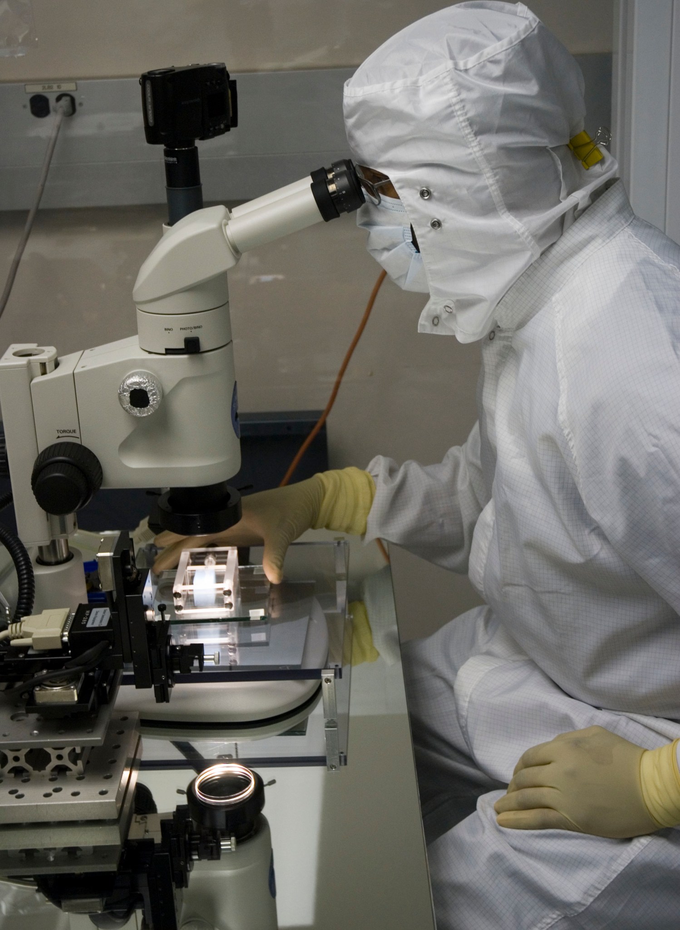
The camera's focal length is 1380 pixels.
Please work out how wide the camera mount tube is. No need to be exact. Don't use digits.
four centimetres
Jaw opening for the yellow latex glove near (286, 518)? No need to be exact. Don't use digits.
twelve centimetres
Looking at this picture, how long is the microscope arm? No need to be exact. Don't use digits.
twenty-five centimetres
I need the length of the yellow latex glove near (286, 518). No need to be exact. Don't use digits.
thirty centimetres
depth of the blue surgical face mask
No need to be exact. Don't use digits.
one hundred fifty-five centimetres
